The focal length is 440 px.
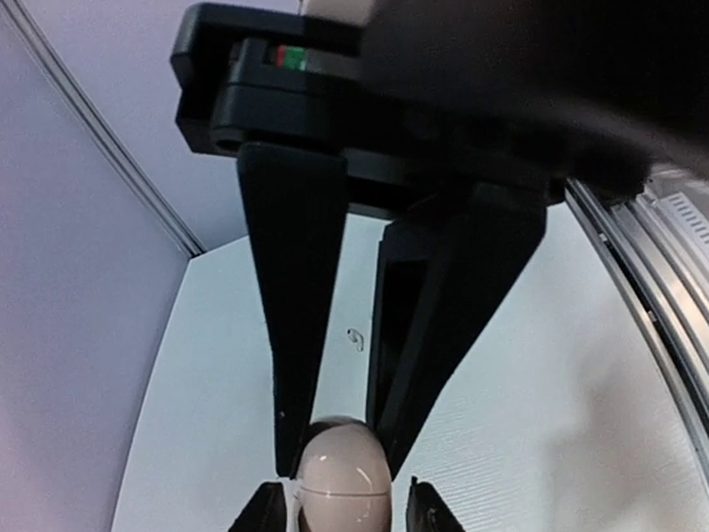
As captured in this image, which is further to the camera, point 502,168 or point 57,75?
point 57,75

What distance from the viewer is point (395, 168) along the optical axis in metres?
0.089

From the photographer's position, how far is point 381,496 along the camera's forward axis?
0.088 metres

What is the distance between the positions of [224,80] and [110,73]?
31.40 inches

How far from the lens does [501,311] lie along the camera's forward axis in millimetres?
496

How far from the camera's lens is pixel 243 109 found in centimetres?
7.6

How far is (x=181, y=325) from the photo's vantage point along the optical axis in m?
0.742

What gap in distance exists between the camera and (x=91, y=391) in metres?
0.556

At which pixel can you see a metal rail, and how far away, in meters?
(691, 347), 0.352 meters

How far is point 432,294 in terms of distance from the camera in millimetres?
93

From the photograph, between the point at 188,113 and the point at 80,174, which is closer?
the point at 188,113

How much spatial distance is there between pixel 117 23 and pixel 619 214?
84.9 centimetres

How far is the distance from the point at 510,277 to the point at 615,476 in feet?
1.144

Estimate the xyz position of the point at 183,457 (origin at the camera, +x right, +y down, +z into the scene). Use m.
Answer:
(-0.232, 0.259, 0.526)

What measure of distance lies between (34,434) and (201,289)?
42.0 centimetres

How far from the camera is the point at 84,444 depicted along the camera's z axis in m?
0.503

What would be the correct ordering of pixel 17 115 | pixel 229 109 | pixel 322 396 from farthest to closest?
pixel 17 115
pixel 322 396
pixel 229 109

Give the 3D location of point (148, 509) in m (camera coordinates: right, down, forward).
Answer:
(-0.275, 0.324, 0.480)
